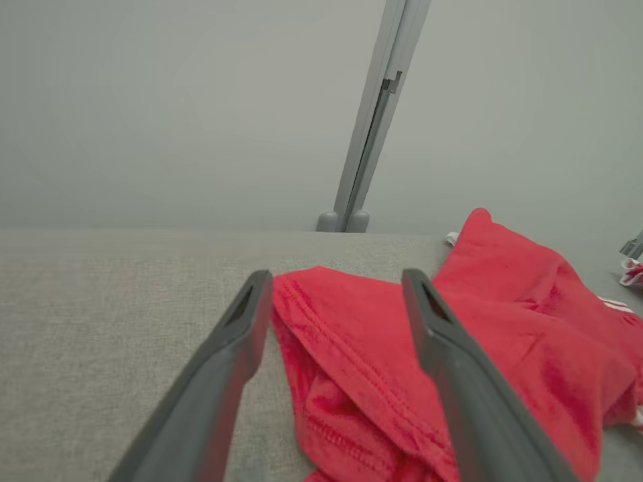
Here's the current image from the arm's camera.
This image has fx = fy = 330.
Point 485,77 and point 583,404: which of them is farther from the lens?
point 485,77
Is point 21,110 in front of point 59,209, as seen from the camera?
Yes
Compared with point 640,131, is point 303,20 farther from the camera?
No
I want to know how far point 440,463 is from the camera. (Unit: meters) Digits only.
0.124
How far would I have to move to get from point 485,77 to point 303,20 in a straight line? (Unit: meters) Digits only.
0.329
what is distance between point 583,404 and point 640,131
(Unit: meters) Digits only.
0.901
